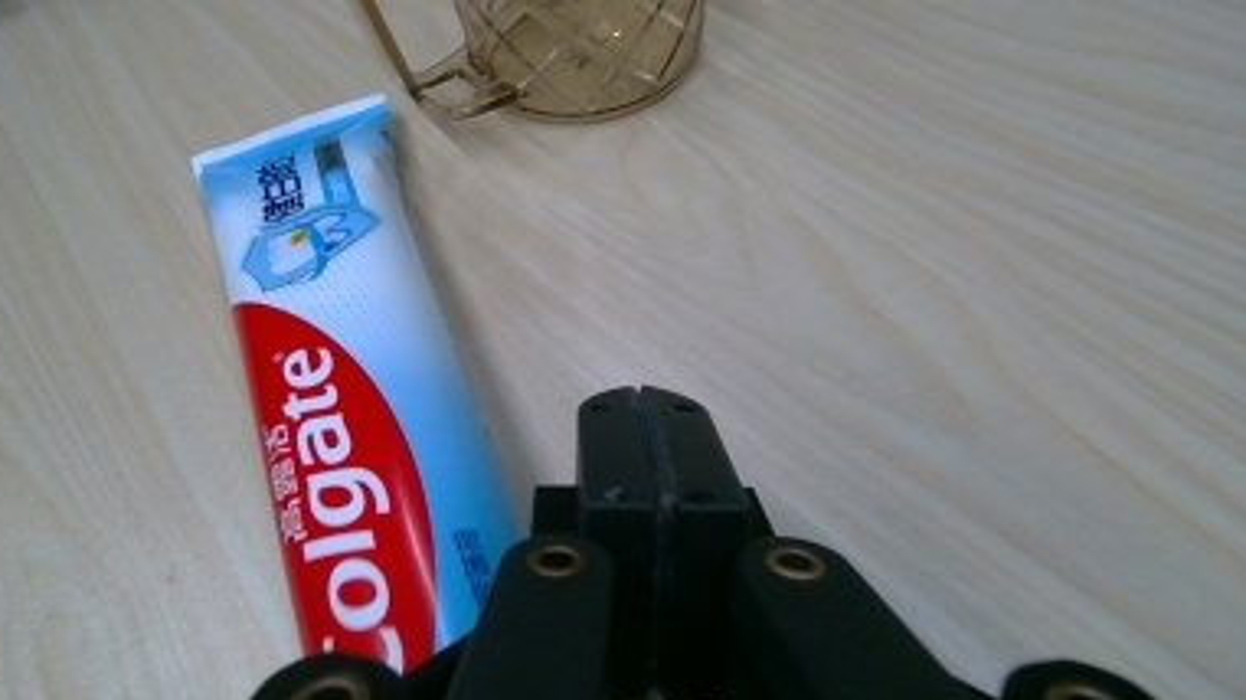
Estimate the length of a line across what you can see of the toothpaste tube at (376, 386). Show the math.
Physical size ≈ 4.2 cm
Endpoints: (257, 416), (456, 367)
Apparent size = √((456 − 257)² + (416 − 367)²) = 205 px
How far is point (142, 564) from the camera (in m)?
0.15
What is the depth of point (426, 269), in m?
0.18
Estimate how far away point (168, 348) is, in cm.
18.1
